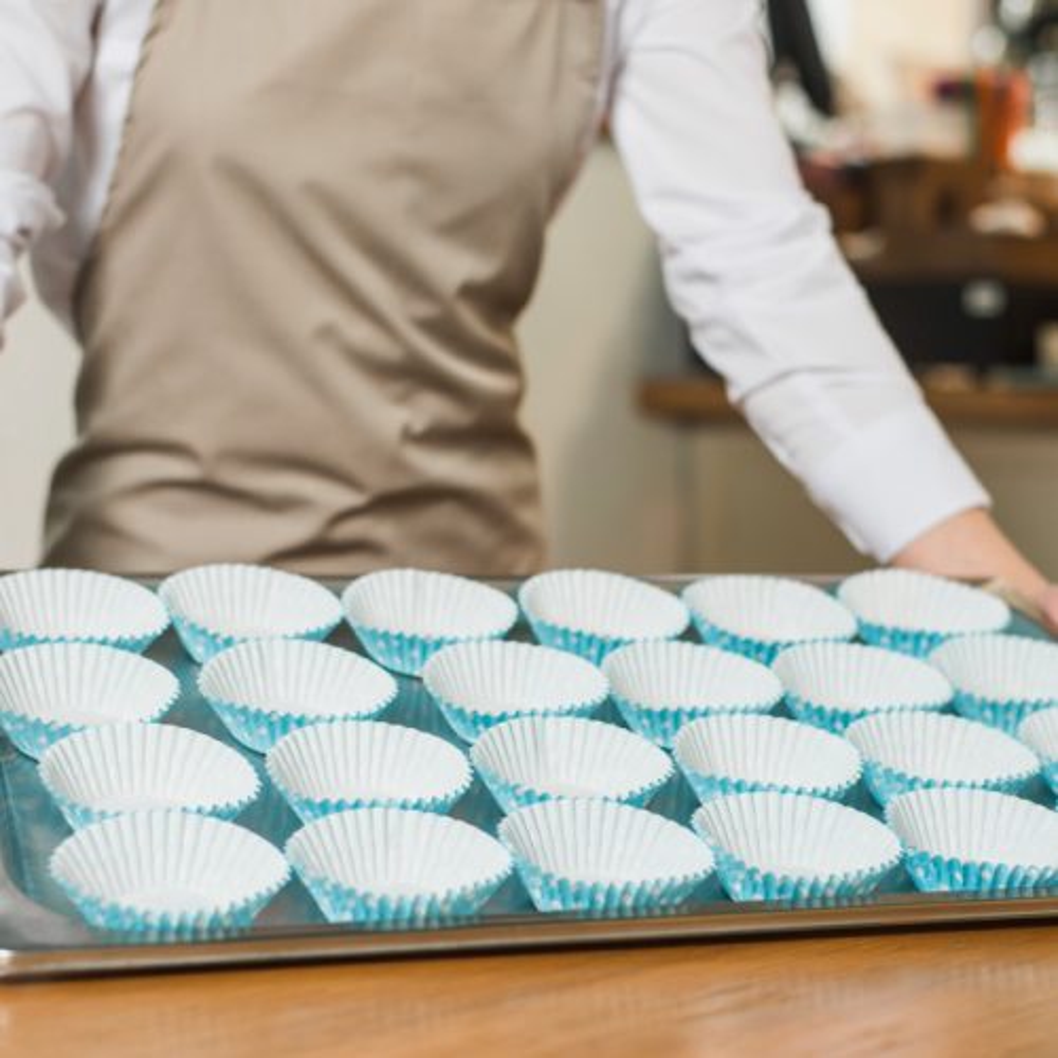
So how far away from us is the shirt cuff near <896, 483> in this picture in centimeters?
155.3 centimetres

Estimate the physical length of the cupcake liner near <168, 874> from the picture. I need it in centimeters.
7.6 centimetres

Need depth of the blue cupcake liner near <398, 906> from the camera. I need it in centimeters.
96.2 centimetres

